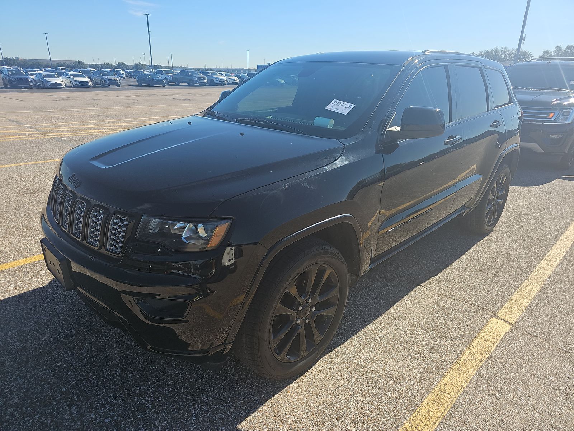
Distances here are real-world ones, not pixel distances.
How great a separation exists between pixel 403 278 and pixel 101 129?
30.6 feet

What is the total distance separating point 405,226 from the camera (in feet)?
9.90

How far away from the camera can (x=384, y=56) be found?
3213mm

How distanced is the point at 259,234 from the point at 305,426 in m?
1.04

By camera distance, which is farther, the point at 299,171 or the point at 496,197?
the point at 496,197

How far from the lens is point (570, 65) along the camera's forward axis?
8.41 m

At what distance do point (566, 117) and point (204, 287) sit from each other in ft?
26.8

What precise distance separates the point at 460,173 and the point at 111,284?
3.01 metres

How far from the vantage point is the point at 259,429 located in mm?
2027

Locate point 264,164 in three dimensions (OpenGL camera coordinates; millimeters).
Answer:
(-118, 272, -2121)

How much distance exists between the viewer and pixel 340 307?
2553 mm

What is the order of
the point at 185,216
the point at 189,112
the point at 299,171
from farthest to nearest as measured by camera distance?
the point at 189,112 > the point at 299,171 > the point at 185,216

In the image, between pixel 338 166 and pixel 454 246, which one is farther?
pixel 454 246

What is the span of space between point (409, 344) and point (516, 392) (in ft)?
2.14

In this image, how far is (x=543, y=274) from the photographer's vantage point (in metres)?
3.80

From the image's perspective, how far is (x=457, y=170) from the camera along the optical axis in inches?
138

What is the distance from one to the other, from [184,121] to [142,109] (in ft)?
45.3

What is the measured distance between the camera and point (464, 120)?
11.8 feet

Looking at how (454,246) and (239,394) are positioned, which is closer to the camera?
(239,394)

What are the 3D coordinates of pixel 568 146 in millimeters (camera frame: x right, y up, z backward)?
(5388, 1314, -7609)

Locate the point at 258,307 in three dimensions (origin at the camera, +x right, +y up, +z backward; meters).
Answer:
(-0.14, -0.46, -2.01)

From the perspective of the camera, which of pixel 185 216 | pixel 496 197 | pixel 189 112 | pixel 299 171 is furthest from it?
pixel 189 112

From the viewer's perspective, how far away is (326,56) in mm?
3549
